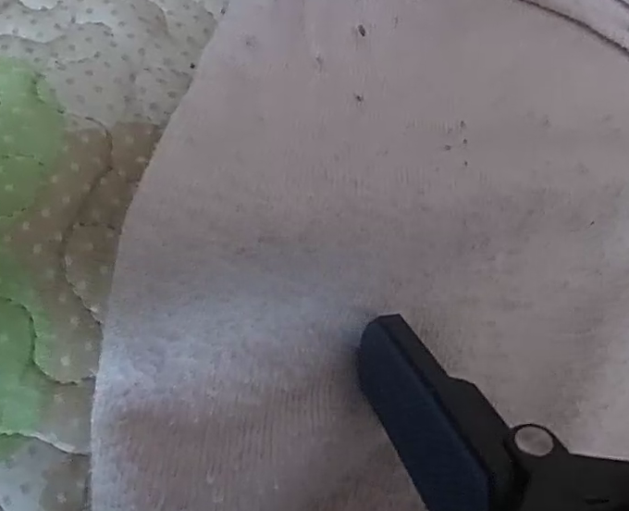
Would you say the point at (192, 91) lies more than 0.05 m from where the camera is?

yes

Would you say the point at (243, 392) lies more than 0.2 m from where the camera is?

no

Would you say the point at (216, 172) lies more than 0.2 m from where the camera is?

no

